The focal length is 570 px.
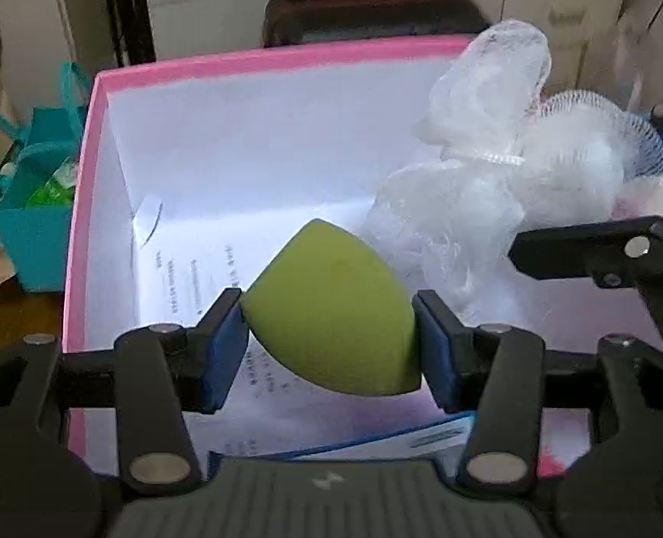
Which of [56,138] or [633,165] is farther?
[56,138]

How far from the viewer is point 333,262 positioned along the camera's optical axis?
0.144 meters

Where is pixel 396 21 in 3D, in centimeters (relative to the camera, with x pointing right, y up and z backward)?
(9.9, 36.3, -79.0)

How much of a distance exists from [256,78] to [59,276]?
72.3 centimetres

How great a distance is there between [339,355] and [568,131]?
86 mm

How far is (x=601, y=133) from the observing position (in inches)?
5.64

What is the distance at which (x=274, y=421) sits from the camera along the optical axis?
0.840 feet

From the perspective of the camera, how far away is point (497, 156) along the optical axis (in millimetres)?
153

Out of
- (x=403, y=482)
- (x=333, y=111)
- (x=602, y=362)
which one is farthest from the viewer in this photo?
(x=333, y=111)

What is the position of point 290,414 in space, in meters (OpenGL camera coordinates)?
(-0.018, -0.067, -0.258)

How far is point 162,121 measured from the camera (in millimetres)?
273

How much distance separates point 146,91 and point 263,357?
0.460ft

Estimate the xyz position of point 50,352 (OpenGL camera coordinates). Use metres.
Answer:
(-0.049, -0.016, -0.092)

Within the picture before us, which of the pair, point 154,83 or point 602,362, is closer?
point 602,362

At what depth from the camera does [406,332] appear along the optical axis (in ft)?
0.465

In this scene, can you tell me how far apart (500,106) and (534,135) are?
1.3cm

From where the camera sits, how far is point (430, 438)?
0.201 metres

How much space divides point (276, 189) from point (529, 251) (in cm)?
19.7

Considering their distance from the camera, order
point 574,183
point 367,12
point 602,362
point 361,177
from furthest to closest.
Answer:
1. point 367,12
2. point 361,177
3. point 574,183
4. point 602,362

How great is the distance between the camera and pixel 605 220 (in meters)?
0.145

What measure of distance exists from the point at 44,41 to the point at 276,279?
41.71 inches

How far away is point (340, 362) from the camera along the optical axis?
0.144 m

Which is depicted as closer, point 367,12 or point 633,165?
point 633,165
